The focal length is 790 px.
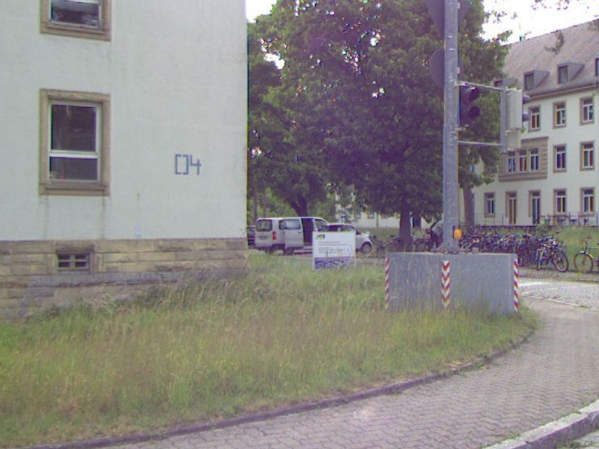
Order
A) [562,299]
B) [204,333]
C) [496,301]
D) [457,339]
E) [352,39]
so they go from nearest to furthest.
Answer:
1. [204,333]
2. [457,339]
3. [496,301]
4. [562,299]
5. [352,39]

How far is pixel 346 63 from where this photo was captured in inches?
1384

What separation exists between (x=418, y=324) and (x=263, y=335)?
1.76 m

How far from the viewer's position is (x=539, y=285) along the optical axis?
704 inches

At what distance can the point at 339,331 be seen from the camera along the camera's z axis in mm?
7992

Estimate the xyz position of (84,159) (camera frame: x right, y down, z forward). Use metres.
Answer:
(-5.64, -1.66, 21.41)

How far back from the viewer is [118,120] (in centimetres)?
1873

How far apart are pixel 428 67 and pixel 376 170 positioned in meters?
25.3

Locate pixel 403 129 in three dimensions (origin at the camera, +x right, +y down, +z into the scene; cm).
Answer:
(423, -365, 3160)

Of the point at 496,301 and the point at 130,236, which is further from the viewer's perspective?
the point at 130,236

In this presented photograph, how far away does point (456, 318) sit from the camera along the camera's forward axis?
31.5ft

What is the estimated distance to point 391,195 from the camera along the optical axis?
110ft

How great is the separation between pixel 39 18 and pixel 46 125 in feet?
12.2

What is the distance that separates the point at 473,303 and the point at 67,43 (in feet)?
38.9

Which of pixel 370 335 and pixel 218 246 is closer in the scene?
pixel 370 335

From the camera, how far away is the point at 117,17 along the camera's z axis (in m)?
18.6

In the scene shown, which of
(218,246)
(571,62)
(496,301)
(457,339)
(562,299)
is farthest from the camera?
(571,62)

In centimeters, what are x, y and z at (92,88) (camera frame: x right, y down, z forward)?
(-468, -299, 1843)

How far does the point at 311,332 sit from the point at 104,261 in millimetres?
11750

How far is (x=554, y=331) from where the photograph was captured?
33.8ft

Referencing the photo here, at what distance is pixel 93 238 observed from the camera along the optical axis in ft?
60.6

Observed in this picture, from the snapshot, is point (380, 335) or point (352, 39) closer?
point (380, 335)

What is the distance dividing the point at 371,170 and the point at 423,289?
28.1 meters
